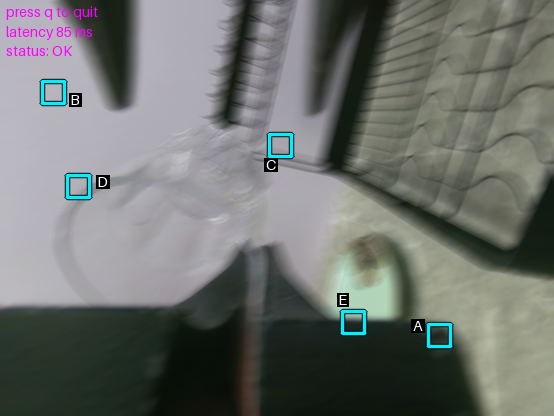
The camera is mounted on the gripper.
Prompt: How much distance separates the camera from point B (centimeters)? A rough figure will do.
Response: 54

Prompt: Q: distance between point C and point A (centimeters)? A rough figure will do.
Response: 60

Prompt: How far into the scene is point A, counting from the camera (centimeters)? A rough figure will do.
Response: 3

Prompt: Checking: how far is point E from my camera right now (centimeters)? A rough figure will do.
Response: 3

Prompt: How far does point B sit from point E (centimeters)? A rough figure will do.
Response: 66

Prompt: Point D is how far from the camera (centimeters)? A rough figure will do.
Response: 59

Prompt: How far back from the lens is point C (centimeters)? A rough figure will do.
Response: 62

